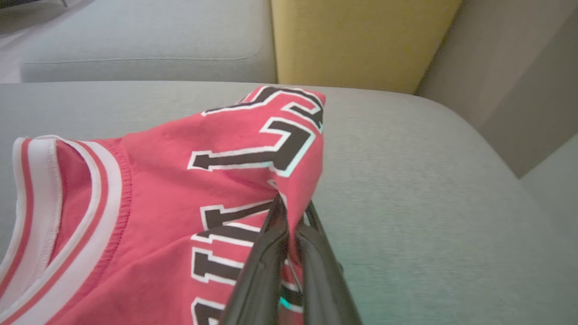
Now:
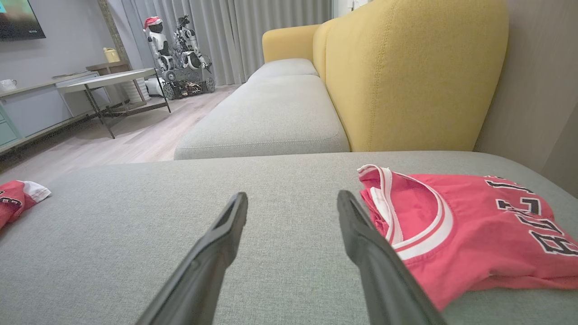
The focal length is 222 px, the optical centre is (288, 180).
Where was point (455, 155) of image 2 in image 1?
[388, 100]
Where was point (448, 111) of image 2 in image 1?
[394, 34]
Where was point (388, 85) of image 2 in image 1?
out of view
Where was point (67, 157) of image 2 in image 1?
out of view
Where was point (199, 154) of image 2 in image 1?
[51, 73]
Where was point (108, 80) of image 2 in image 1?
out of view
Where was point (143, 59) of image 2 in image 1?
out of view
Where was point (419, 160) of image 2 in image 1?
[340, 103]
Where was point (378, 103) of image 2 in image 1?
[304, 9]
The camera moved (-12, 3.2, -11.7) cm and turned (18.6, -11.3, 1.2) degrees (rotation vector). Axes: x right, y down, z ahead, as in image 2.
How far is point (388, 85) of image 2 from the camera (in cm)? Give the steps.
Same point in image 1: out of view, so can't triangulate
Depth: about 51.2 cm
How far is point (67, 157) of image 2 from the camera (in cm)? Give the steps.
Same point in image 1: out of view, so can't triangulate
Depth: about 167.1 cm
